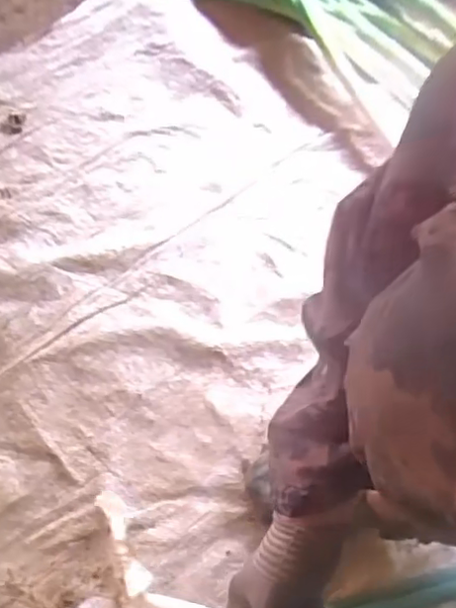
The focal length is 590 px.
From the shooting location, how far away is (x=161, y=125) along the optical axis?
0.89 meters

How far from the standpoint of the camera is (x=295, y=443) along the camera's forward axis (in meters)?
0.43

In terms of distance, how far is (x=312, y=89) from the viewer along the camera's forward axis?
3.078 feet

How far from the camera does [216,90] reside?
0.92 meters

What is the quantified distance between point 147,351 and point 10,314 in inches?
7.04

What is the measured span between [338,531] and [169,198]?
20.51 inches

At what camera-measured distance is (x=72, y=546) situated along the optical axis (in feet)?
1.91

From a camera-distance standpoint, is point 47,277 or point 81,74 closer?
point 47,277

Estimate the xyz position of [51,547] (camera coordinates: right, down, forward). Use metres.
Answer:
(-0.192, 0.262, 0.582)

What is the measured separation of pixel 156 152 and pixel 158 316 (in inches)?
9.80

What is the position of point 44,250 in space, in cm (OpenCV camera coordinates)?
(-23.8, -6.4, 77.1)

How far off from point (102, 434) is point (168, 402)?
0.282 ft

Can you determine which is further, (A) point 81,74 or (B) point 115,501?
(A) point 81,74

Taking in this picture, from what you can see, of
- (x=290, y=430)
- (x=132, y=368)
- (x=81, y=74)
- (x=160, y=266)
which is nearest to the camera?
(x=290, y=430)

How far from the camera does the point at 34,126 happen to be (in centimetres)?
86.3

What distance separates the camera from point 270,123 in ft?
2.94

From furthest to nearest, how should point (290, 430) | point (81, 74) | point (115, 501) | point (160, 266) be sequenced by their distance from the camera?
point (81, 74)
point (160, 266)
point (115, 501)
point (290, 430)

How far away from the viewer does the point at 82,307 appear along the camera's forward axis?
2.401 feet

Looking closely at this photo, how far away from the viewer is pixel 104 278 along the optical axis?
757 millimetres

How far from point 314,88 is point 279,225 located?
23.1cm

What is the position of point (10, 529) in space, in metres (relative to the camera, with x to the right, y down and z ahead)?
(-0.241, 0.245, 0.589)

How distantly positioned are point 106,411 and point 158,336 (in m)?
0.11

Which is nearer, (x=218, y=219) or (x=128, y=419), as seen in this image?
(x=128, y=419)
